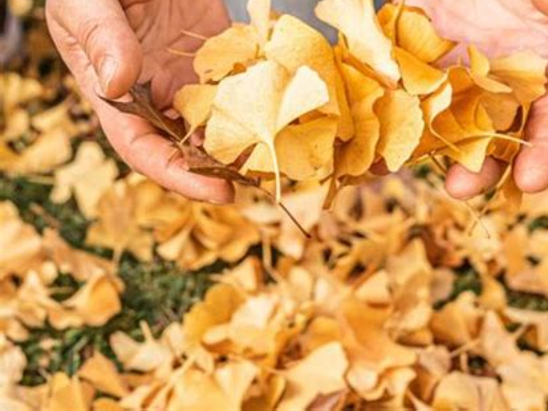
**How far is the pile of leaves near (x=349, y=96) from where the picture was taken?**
0.765 m

